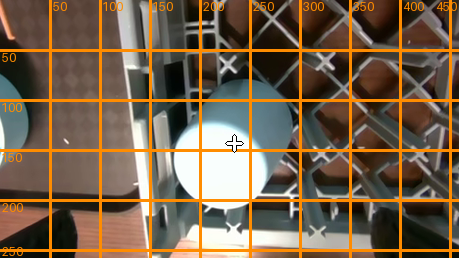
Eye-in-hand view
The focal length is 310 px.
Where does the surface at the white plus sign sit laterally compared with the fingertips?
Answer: right: 9 mm
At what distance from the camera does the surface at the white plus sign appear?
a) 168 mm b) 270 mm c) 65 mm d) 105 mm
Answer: a
